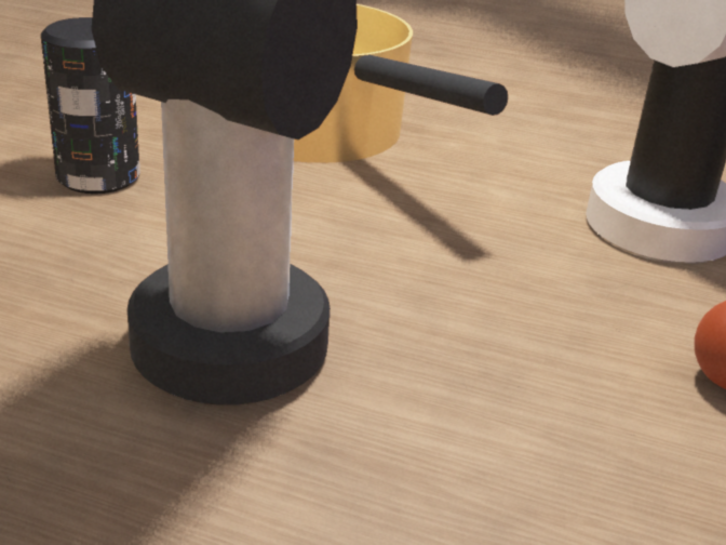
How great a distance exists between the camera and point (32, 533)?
43.8 centimetres

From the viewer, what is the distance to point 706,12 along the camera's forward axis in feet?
2.016

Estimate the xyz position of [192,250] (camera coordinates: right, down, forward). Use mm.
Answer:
(-91, -12, 504)

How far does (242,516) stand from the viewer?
0.457 m

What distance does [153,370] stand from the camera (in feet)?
1.723

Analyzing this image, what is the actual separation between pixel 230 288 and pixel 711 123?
37.0 centimetres

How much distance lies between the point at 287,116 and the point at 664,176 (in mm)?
352

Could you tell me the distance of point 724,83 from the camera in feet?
2.143

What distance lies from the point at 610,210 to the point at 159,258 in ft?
1.094

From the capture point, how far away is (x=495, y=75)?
3.418 feet

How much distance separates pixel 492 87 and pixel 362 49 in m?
0.302

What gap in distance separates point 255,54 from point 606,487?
0.281 metres

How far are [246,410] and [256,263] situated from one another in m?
0.083

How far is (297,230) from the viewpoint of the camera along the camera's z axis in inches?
27.81

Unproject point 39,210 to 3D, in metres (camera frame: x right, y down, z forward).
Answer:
(-0.244, -0.047, 0.706)

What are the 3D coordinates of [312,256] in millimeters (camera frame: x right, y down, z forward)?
(-36, -11, 675)

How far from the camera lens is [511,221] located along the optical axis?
74.4 cm

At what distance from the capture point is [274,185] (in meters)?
0.493
